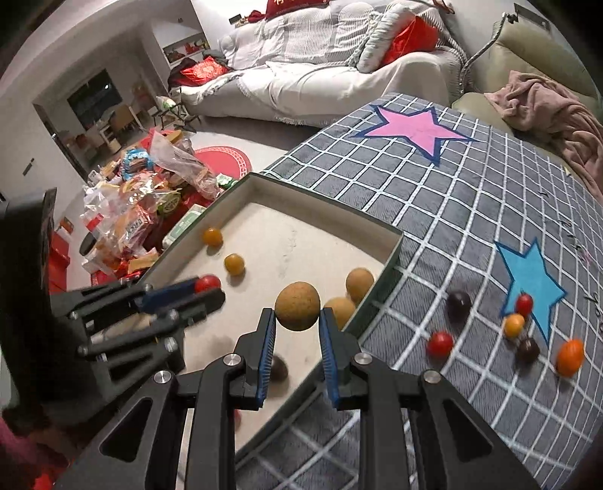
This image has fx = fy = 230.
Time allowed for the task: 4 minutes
[request] How far into the scene is the checked cloth located at (433,211), counting from the camera?
[reply] I'd estimate 0.232 m.
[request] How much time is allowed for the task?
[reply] 4 minutes.
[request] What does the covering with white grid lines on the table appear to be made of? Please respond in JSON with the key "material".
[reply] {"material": "fabric"}
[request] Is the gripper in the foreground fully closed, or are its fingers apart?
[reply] The gripper is partly open, with its fingers apart around a round brown object.
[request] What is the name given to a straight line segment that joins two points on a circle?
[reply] A line segment that joins two points on a circle is called a chord.
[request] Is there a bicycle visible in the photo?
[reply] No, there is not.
